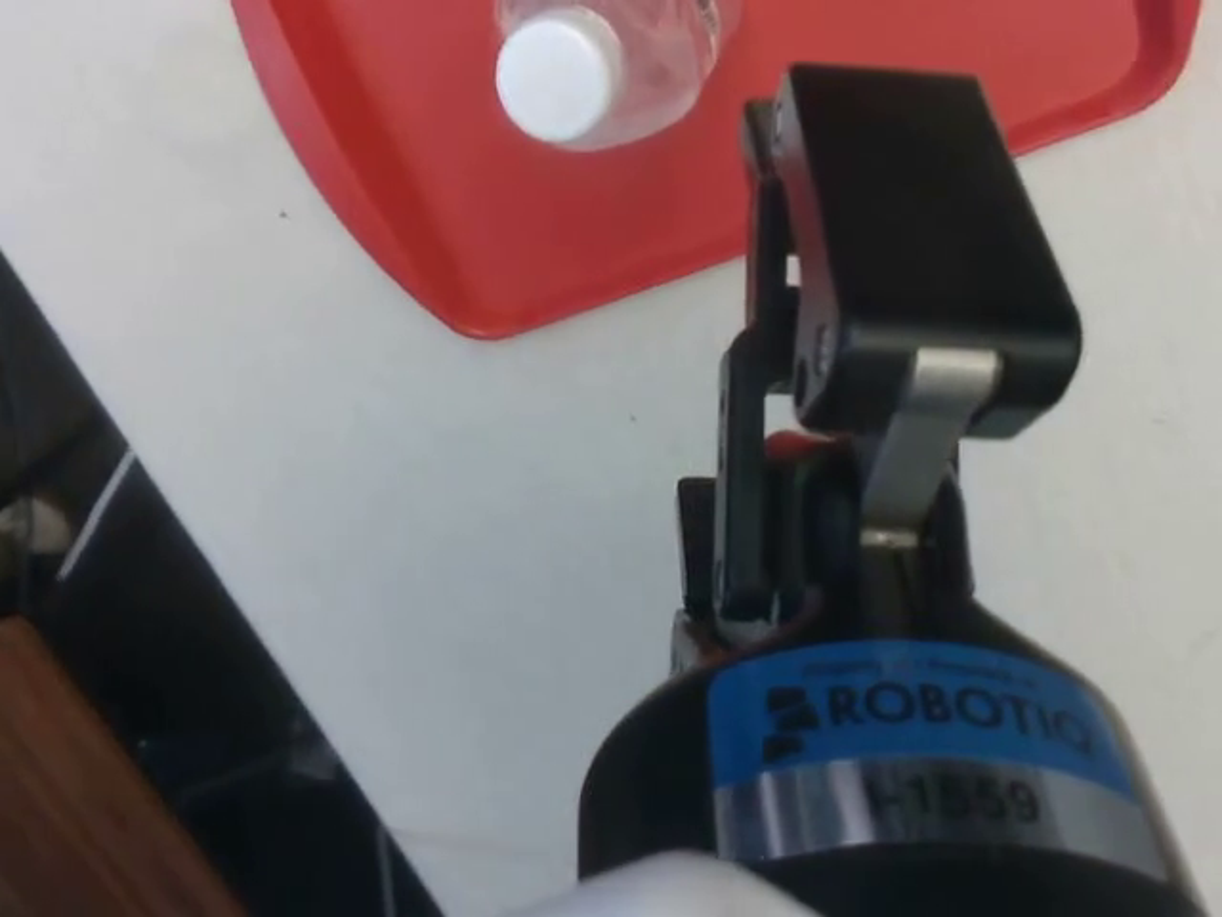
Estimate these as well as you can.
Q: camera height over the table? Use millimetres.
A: 541 millimeters
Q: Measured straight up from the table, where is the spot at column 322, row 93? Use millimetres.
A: 25 millimeters
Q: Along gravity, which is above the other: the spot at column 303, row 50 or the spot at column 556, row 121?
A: the spot at column 556, row 121
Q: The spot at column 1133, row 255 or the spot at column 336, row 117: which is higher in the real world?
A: the spot at column 336, row 117
